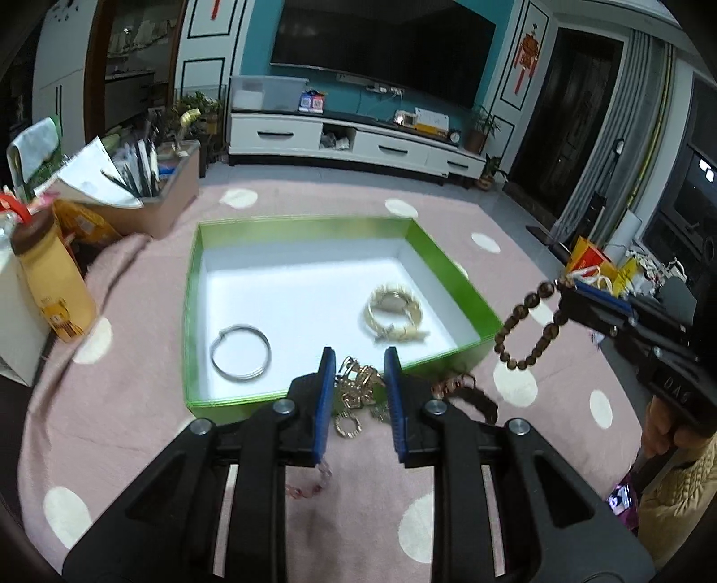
Query: The spot at pixel (256, 230) — depth? Answer in a sentence.
Result: Seen from the camera, the spot at pixel (256, 230) lies at a depth of 29.2 cm.
Query: How far does the camera sit from the spot at pixel (464, 409)? Answer in a sentence.
Result: The spot at pixel (464, 409) has a depth from the camera of 24.3 cm.
Query: What depth would a depth sensor at the camera report for the spot at pixel (390, 360)? Answer in a sentence.
Result: Relative to the camera, the spot at pixel (390, 360) sits at a depth of 11.0 cm.
Query: distance between the spot at pixel (558, 258) and the spot at pixel (256, 230)? Answer in a sentence.
Result: The spot at pixel (256, 230) lies at a distance from the spot at pixel (558, 258) of about 222.0 cm.
Query: Could you estimate how far the spot at pixel (341, 222) is from the camera? Answer in a sentence.
Result: The distance from the camera to the spot at pixel (341, 222) comes out to 33.0 cm.
Query: Estimate the distance that separates the spot at pixel (390, 360) and the spot at pixel (563, 412). Answer in a sentence.
Result: From the spot at pixel (390, 360) to the spot at pixel (563, 412) it is 32.4 cm.
